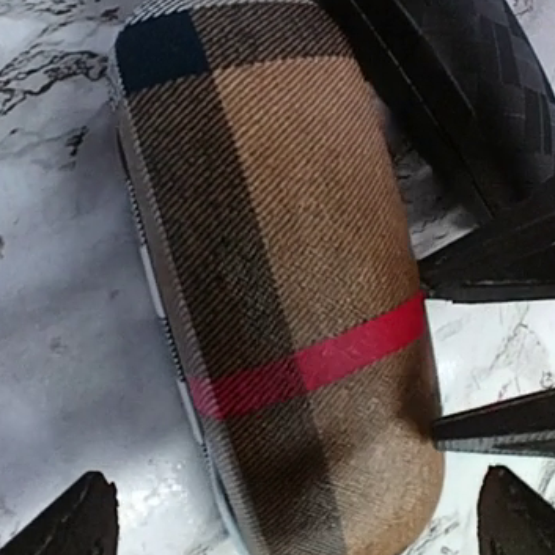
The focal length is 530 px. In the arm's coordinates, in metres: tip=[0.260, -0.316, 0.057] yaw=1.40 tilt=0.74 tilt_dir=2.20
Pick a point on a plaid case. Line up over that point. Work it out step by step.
Plaid case: at (272, 220)
Going straight down, the gripper lands at: (262, 478)
Error right in the picture: about 0.002 m
Error up in the picture: about 0.054 m
Picture right, in the arm's axes = (cos(yaw), sin(yaw)) = (cos(1.40), sin(1.40)) = (0.170, 0.985)
Picture up, in the arm's axes = (-sin(yaw), cos(yaw)) = (-0.985, 0.170)
Move = error right * picture right + error up * picture up = 0.002 * (0.170, 0.985) + 0.054 * (-0.985, 0.170) = (-0.053, 0.011) m
New position = tip + move = (0.260, -0.316) + (-0.053, 0.011) = (0.207, -0.305) m
Length of the move = sqrt((-0.053)^2 + 0.011^2) = 0.054 m
Already lined up (within 0.02 m)? 0.054 >= 0.02, so no
